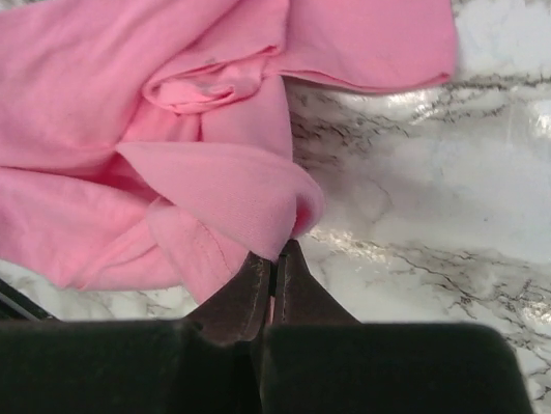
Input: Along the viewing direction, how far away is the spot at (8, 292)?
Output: 18.6 inches.
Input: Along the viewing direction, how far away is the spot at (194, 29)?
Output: 9.5 inches.
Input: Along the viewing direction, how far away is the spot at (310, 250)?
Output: 11.0 inches.
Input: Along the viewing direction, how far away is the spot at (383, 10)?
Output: 9.2 inches.
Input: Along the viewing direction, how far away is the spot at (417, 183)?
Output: 9.4 inches.
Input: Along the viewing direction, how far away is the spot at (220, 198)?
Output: 6.2 inches.
